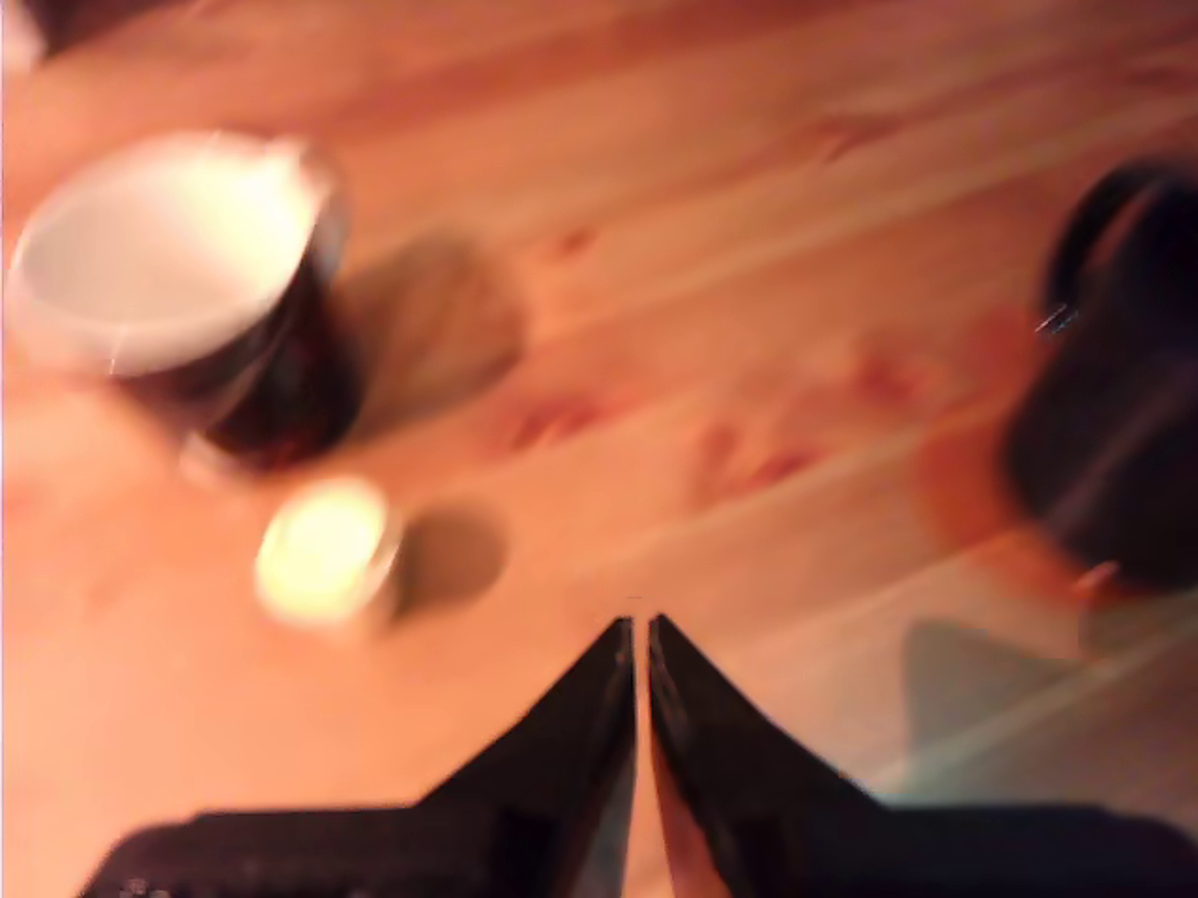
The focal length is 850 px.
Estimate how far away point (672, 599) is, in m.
0.264
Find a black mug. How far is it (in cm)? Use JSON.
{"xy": [1099, 453], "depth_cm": 23.5}
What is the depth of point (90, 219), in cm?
25.4
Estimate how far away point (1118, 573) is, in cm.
26.1
